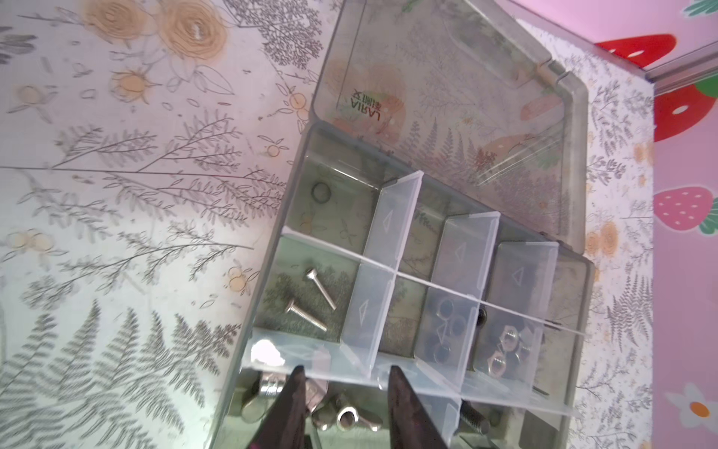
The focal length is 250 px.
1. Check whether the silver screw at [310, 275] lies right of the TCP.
no
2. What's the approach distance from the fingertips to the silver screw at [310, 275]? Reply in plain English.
Along the tool axis, the silver screw at [310, 275] sits beyond the tool tip by 0.093 m.
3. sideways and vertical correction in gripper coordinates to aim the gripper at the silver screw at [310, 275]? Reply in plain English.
In the end effector's frame, pointing the fingers straight at the silver screw at [310, 275] calls for a shift of 0.030 m to the left and 0.025 m down.
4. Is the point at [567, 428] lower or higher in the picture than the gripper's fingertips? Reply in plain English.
In the picture, the point at [567, 428] appears lower than the gripper's fingertips.
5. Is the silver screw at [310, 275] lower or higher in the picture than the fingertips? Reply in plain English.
In the picture, the silver screw at [310, 275] appears higher than the fingertips.
